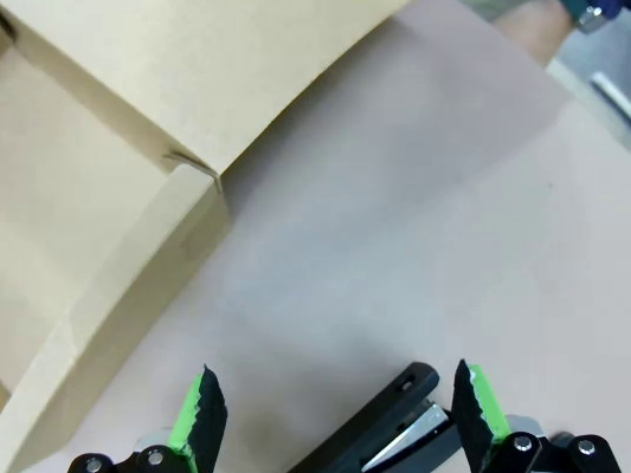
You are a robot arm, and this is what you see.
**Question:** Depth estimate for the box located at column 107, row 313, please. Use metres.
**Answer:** 0.157 m, roughly.

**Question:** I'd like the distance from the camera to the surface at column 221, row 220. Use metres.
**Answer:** Depth: 0.226 m.

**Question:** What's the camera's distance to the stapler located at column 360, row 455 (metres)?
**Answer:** I'd estimate 0.213 m.

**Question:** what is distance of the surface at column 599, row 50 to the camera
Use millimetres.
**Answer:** 1222 mm or so.

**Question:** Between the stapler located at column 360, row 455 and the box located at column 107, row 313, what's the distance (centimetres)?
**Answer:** Looks like 15.0 cm.

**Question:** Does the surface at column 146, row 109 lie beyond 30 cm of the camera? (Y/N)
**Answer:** N

